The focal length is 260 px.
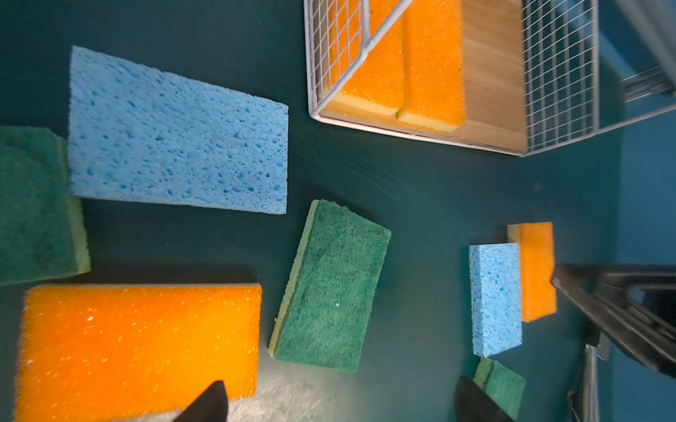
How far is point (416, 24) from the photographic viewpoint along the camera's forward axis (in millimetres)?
231

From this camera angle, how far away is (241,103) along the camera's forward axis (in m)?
0.181

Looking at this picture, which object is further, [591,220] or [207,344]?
[591,220]

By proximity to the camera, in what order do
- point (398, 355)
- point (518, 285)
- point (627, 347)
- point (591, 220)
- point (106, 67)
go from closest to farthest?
point (627, 347)
point (106, 67)
point (398, 355)
point (518, 285)
point (591, 220)

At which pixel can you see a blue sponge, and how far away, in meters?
(175, 148), 0.163 meters

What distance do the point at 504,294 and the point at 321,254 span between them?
0.242 m

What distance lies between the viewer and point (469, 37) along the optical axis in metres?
0.302

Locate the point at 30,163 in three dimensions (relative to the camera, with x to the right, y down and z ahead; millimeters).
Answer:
(-150, -22, 132)

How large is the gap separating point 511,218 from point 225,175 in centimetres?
33.6

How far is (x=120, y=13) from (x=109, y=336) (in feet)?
0.584

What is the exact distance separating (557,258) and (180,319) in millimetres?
481

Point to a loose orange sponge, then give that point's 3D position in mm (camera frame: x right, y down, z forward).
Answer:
(137,350), at (-115, 76, 148)

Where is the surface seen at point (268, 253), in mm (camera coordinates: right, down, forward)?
(-52, 31, 196)

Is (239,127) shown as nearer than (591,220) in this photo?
Yes

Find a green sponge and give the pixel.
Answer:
(332, 284)

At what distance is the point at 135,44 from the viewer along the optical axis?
0.169m

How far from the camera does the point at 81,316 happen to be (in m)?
0.139

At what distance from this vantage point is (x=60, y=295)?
0.445 feet

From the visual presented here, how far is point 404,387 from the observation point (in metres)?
0.244

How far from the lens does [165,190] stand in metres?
0.159
